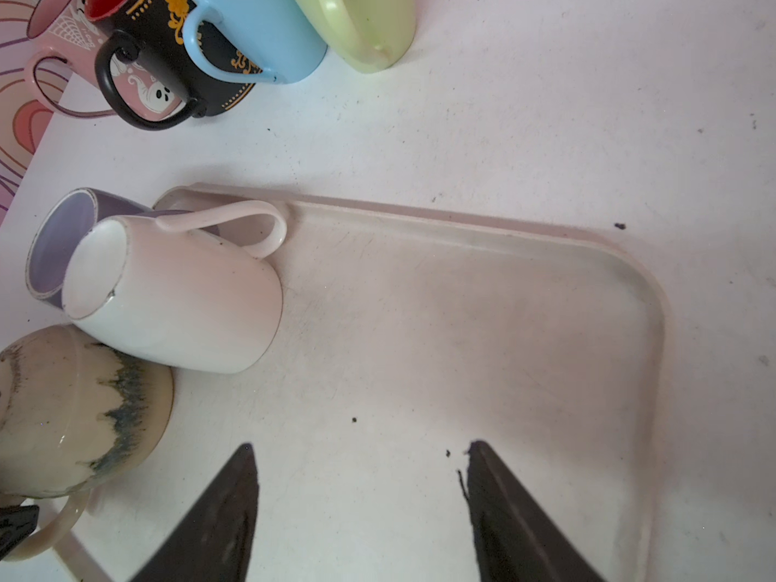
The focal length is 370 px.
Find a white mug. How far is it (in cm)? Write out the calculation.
Position in the image: (178, 296)
Edges: (168, 364), (177, 214)
Apparent size = sqrt((177 - 168)**2 + (364 - 214)**2) = 150 px
Physical size ~ 7.9 cm
Distance = focal length * physical size / apparent size = 370 * 7.9 / 150 = 19.5 cm
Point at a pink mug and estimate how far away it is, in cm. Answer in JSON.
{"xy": [65, 37], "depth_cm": 31.8}
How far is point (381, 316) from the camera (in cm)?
21.8
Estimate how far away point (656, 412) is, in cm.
14.9
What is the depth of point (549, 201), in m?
0.199
